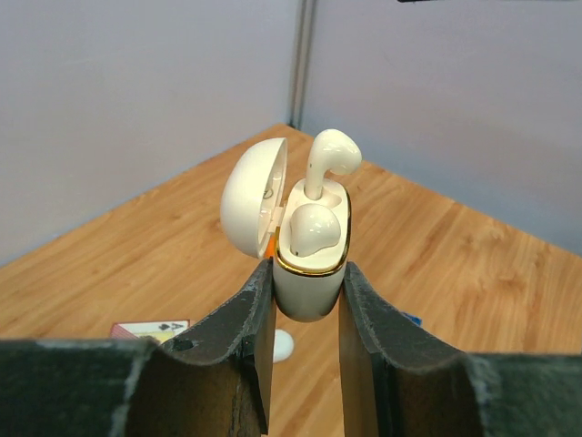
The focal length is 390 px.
Along the viewing direction, how far away is the cream-white charging case seen at (307, 291), in cm? Reply in plain English. Answer: Estimated at 11.2 cm.
Let me know whether the spot at pixel (363, 279) is farther from the camera than 5.3 cm. Return a boolean. Answer: true
Where along the depth axis is the spot at pixel (439, 48), counting from the camera, in cm? Reply in plain English. Answer: 70.8 cm, roughly.
